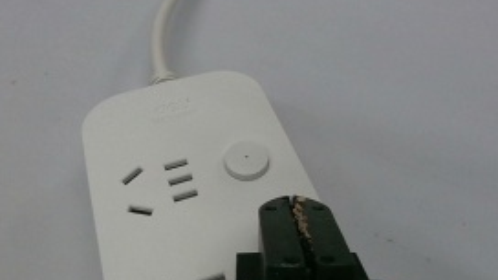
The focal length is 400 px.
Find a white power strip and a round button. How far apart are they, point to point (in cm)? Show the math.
White power strip: pixel (193, 160), depth ≈ 12.8 cm
Round button: pixel (246, 158), depth ≈ 12.7 cm
Offset across the image ≈ 1.7 cm
Depth offset = 12.8 - 12.7 = 0.1 cm
Total distance = √(offset across the image² + depth offset²) = √(1.7² + 0.1²) = 1.7 cm
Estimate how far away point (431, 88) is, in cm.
18.5
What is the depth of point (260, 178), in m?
0.125
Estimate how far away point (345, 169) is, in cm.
16.2
